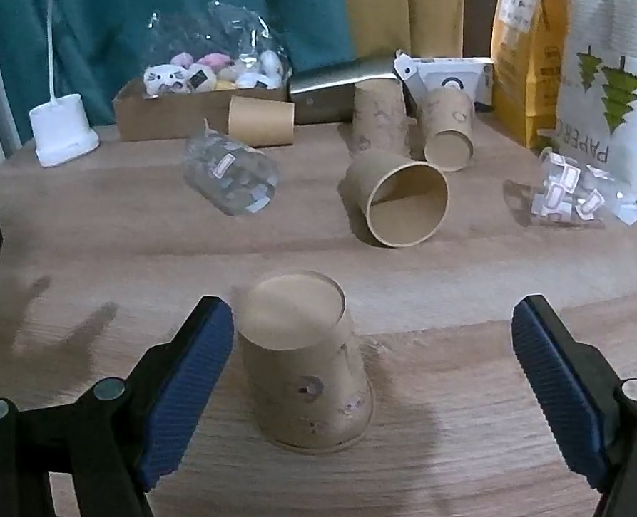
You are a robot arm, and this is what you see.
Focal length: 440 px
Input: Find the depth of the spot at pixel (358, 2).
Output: 519 mm
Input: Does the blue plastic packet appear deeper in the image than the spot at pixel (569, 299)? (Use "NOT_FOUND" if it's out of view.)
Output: NOT_FOUND
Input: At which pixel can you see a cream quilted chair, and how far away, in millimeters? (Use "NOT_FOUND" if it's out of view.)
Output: NOT_FOUND
